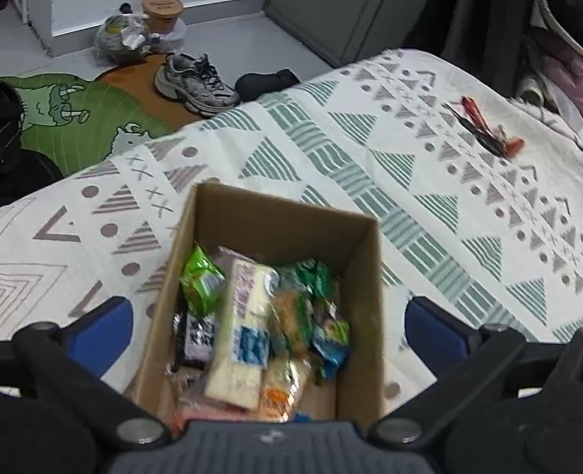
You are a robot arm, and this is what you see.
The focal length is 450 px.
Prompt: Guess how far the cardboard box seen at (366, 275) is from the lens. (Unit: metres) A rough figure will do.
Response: around 0.36 m

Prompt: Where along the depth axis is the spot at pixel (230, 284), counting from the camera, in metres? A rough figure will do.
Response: around 0.34 m

